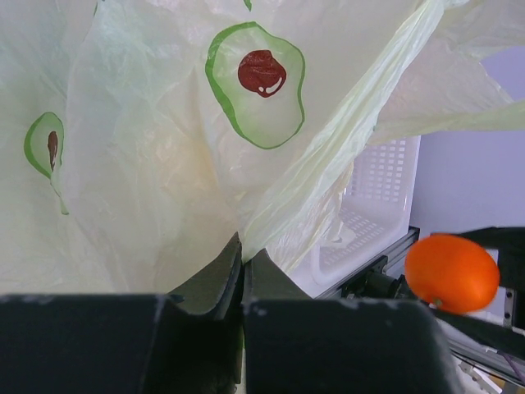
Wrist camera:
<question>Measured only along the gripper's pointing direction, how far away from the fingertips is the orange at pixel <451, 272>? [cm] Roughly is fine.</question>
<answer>About 5 cm.</answer>
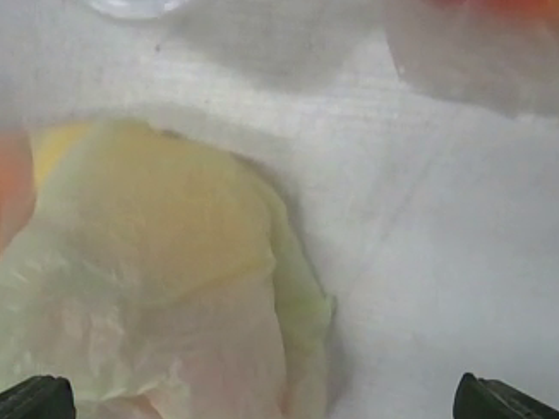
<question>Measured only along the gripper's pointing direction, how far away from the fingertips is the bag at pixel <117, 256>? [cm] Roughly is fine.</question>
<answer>About 9 cm.</answer>
